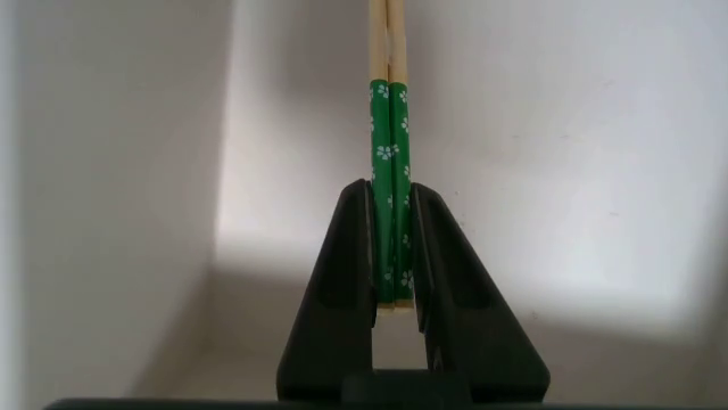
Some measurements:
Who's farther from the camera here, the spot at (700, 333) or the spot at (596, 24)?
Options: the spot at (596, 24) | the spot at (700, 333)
the spot at (700, 333)
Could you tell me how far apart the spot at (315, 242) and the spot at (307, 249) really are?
0.8 centimetres
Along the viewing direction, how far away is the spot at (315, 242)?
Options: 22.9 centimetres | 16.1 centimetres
22.9 centimetres
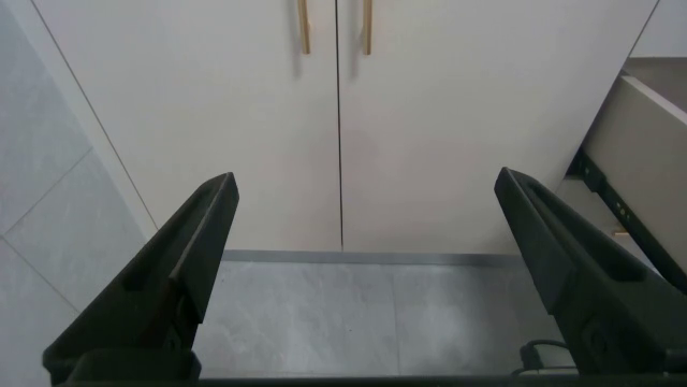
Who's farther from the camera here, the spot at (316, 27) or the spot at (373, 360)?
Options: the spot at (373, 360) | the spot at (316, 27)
the spot at (373, 360)
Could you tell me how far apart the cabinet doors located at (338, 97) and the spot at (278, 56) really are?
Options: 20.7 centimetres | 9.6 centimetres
9.6 centimetres
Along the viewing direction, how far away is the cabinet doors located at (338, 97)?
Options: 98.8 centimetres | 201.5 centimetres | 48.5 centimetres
48.5 centimetres
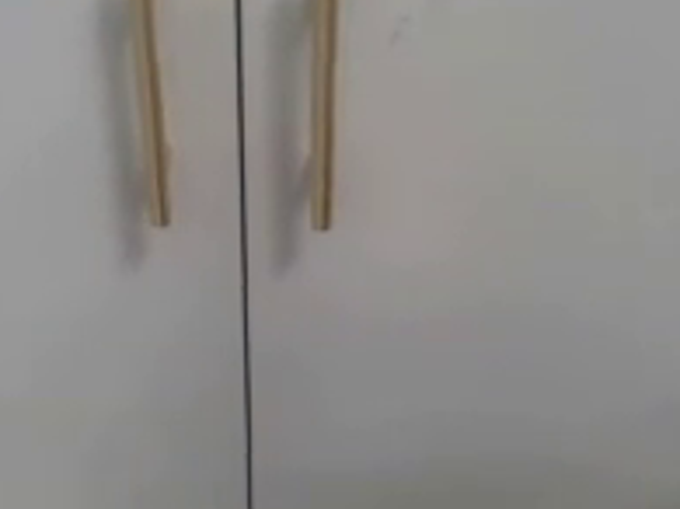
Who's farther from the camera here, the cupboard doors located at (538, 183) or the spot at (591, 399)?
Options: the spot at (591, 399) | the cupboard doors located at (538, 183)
the spot at (591, 399)
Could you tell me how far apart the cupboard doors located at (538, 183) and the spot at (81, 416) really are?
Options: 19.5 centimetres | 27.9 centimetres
27.9 centimetres
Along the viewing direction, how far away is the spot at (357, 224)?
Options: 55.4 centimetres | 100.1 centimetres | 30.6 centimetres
55.4 centimetres
